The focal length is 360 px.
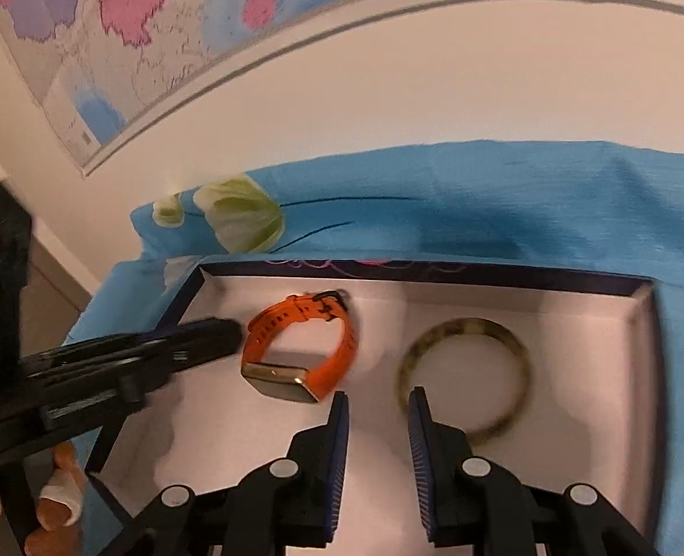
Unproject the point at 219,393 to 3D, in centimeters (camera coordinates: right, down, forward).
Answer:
(-7.9, 7.1, 20.8)

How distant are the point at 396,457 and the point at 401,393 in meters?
0.03

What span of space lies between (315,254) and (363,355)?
68 mm

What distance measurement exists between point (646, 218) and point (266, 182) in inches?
11.36

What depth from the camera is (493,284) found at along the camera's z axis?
0.16 metres

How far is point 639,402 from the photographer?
3.98 inches

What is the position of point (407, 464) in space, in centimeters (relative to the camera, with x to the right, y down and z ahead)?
(2.7, 7.9, 13.5)

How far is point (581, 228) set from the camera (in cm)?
17.8

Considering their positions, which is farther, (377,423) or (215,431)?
(215,431)

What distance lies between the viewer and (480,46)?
15.9 cm

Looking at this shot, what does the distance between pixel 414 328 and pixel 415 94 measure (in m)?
0.15

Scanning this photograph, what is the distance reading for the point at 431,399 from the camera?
0.495 ft

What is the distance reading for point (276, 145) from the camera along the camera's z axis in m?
0.29

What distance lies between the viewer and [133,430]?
8.15 inches

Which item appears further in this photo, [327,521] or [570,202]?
[570,202]

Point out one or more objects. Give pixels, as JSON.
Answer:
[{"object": "mottled bangle", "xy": [463, 371]}]

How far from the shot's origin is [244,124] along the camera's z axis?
28.2cm

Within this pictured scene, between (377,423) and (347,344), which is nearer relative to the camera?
(377,423)
